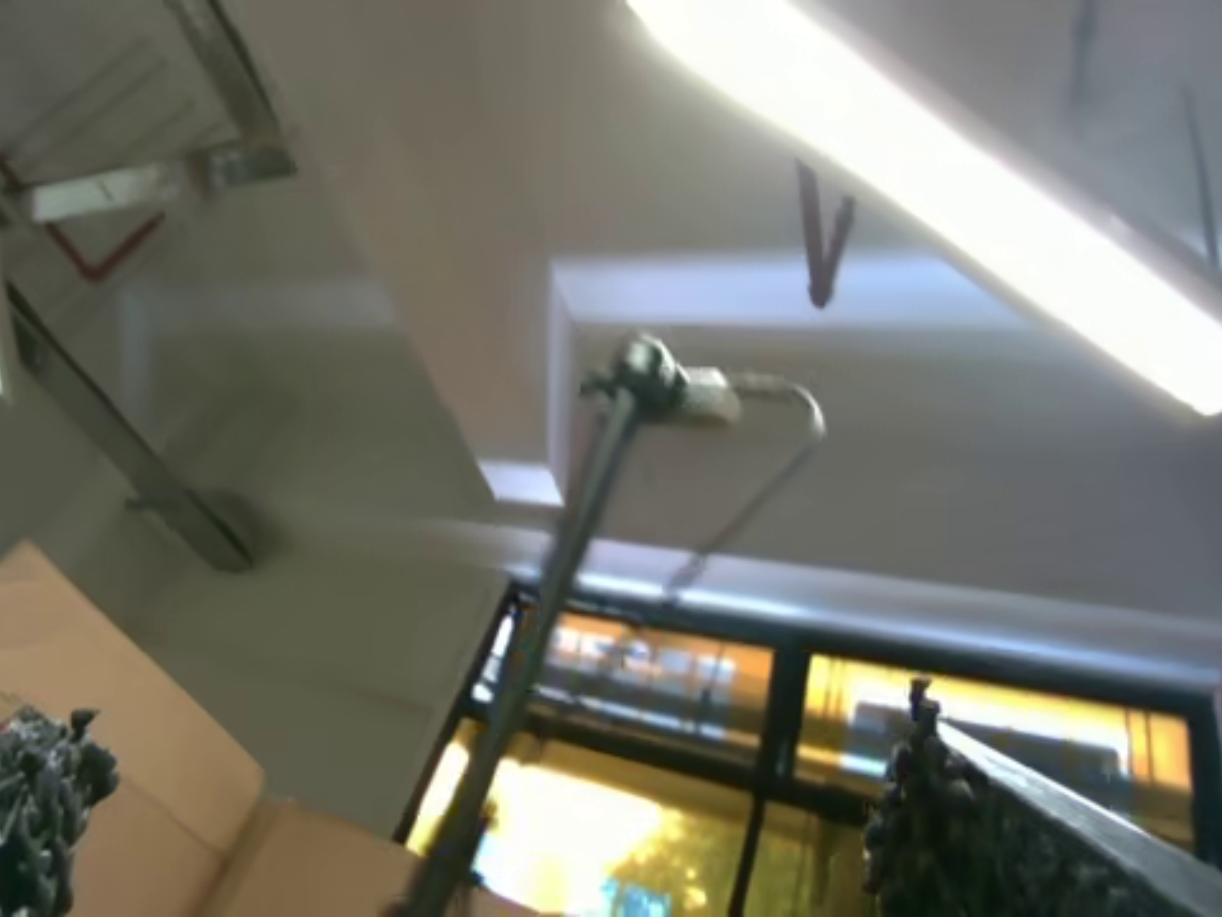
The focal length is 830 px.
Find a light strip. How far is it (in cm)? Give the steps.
Position in the image: (961, 217)
Opposite edges: (926, 230), (983, 148)
Size in the image = sqrt((983 - 926)**2 + (230 - 148)**2) = 100 px
Physical size ~ 15.1 cm
Depth = focal length * physical size / size in the image = 830 * 15.1 / 100 = 125.3 cm
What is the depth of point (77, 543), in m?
4.467
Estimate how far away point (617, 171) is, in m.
2.409
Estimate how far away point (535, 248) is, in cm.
277.0
